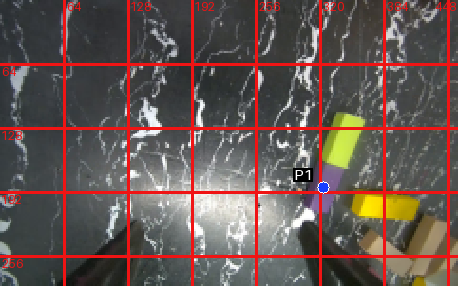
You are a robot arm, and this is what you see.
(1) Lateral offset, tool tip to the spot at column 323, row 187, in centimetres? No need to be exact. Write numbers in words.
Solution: right by thirteen centimetres
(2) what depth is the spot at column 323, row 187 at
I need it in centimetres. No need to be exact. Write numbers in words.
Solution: twenty centimetres
